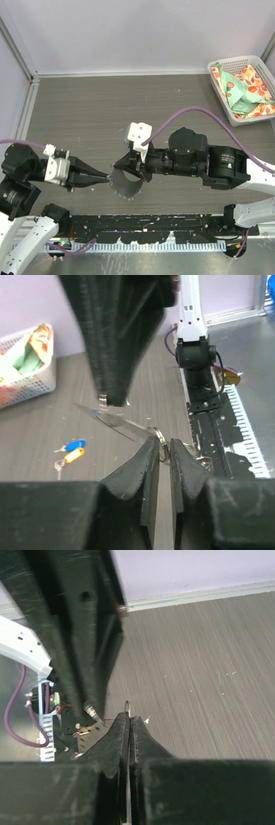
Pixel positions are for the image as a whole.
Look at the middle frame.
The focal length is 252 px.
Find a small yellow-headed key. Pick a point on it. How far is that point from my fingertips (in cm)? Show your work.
Where the fingertips would meet: pixel (163, 442), depth ≈ 14.9 cm
Small yellow-headed key: pixel (74, 455), depth ≈ 58.5 cm
Ahead = object depth - fingertip depth = 58.5 - 14.9 = 43.6 cm
Right of the fingertips ≈ -21.6 cm
Down from the fingertips ≈ 8.3 cm
Distance = sqrt(ahead^2 + right^2 + down^2) = sqrt(43.6^2 + (-21.6)^2 + 8.3^2) = 49.4 cm
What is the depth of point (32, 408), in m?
0.73
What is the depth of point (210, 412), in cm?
59.2
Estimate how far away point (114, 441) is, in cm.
59.3
